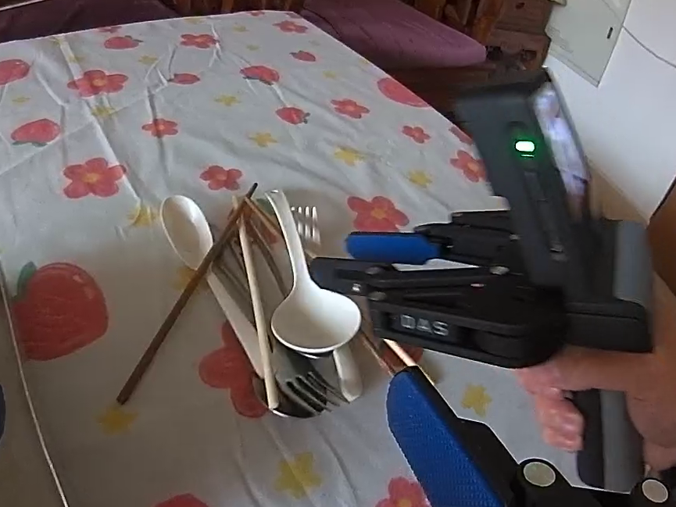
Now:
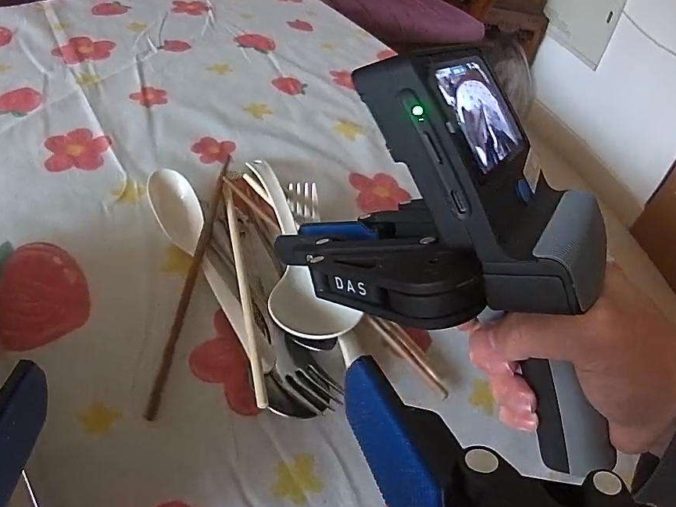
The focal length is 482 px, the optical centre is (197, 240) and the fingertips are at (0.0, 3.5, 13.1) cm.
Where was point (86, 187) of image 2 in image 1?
[103, 211]
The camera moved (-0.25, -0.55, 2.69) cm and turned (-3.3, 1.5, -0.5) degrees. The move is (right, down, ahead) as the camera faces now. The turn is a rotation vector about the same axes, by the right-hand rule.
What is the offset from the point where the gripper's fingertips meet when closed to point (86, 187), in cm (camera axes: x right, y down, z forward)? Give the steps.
In image 1: (103, 211)
Lens distortion: small
Without the rotation = (103, 211) rotated by (3.3, -1.5, 0.5) degrees = (90, 182)
Shift in y = 182 - 187 = -5 px, too small to triangulate
Estimated depth: about 34.1 cm
Right of the camera: about -8.0 cm
Down from the camera: about -3.9 cm
Offset = (right, down, depth) - fingertips = (-8.0, -3.9, 34.1) - (0.0, 3.5, 13.1) = (-8.0, -7.4, 21.0) cm
Between the fingers? no
